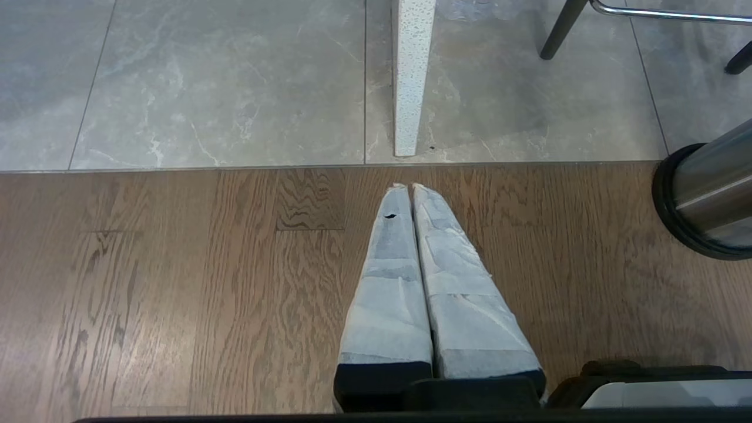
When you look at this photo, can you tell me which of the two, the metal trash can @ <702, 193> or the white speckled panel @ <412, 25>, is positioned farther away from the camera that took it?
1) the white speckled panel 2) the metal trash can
2
